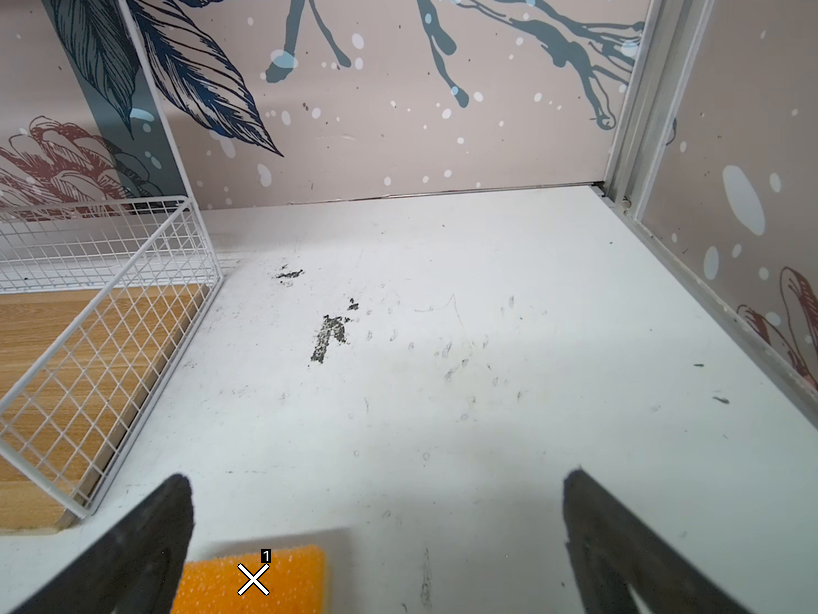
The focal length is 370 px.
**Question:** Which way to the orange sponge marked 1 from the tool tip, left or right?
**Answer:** left

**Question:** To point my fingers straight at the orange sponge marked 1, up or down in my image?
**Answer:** down

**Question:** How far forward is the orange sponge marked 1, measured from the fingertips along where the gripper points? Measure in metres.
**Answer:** 0.026 metres

